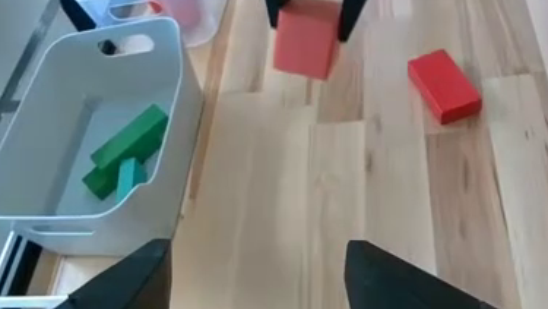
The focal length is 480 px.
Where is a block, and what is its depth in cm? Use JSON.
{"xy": [446, 88], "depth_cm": 35.6}
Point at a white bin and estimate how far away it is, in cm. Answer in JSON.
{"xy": [92, 88], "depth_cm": 48.2}
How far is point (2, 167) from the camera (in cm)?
38.3
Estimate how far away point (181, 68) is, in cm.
40.0
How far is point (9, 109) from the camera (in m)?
2.22
